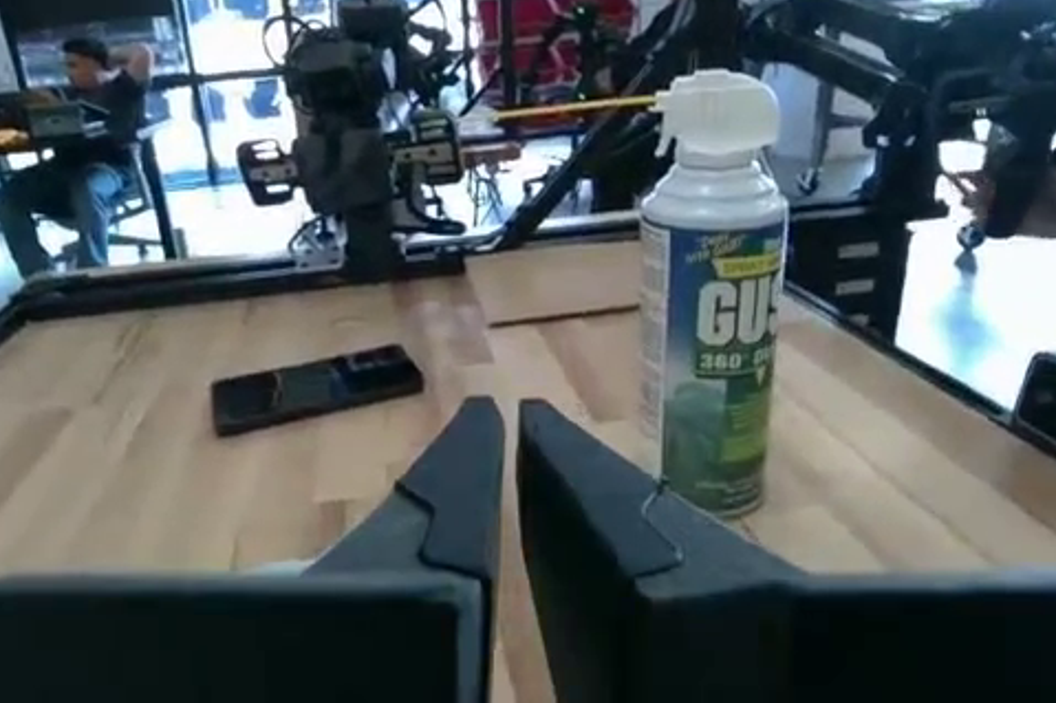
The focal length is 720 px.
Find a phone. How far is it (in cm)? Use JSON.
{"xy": [281, 395], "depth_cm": 49.5}
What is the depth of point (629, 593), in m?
0.058
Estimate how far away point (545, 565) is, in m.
0.083
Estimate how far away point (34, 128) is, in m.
2.972
